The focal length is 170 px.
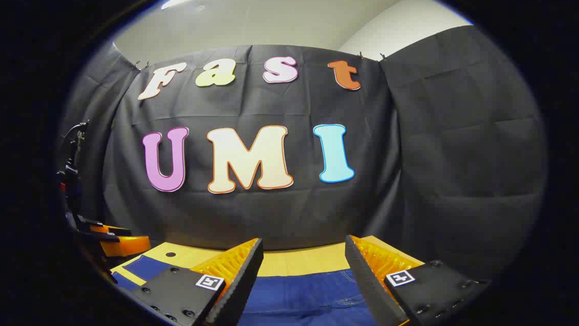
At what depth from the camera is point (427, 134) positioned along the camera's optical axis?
2.064 feet

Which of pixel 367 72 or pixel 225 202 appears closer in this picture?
pixel 225 202

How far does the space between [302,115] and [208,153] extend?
1.603ft

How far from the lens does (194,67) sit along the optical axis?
708mm

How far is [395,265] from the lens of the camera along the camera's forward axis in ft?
0.237

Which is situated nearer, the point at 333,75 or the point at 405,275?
the point at 405,275

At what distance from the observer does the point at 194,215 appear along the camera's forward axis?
2.135 ft

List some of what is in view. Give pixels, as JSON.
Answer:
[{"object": "denim", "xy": [308, 296]}]

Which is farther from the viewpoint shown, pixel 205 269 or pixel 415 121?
pixel 415 121

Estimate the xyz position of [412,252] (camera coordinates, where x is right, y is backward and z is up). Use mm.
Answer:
(786, -690, -656)

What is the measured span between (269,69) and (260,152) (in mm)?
596

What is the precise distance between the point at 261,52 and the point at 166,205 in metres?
1.156

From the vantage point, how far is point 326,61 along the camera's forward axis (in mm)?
901

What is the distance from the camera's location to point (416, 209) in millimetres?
696

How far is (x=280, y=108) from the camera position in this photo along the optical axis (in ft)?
2.561

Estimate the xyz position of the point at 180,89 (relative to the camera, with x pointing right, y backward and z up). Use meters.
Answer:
(-0.613, -0.673, 0.461)

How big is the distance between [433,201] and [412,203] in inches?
5.68

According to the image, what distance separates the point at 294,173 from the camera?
2.392 feet
